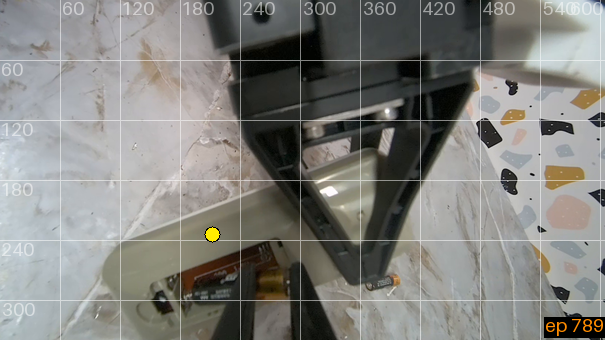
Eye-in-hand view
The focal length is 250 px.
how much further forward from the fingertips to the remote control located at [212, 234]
about 0.010 metres
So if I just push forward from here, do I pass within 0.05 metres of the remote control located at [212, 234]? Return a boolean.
true
